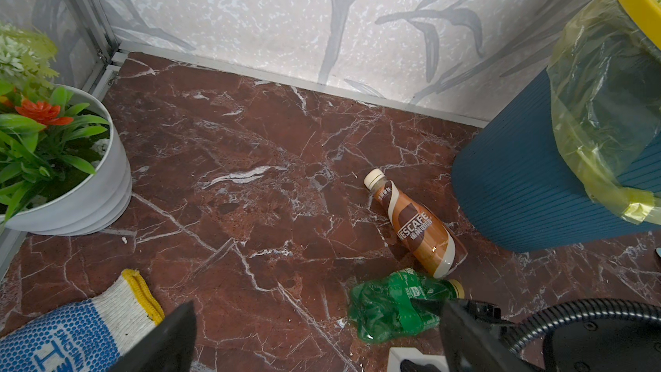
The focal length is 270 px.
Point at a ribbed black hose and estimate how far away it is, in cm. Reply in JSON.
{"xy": [592, 308], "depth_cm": 16.1}
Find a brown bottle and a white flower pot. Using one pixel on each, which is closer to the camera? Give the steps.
Brown bottle: pixel (425, 234), depth: about 35.5 cm
White flower pot: pixel (81, 212), depth: about 25.0 cm
Comparison: 25.0 < 35.5
Answer: white flower pot
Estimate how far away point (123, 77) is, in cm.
41.9
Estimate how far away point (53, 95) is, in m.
0.215
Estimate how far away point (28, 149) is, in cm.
18.7
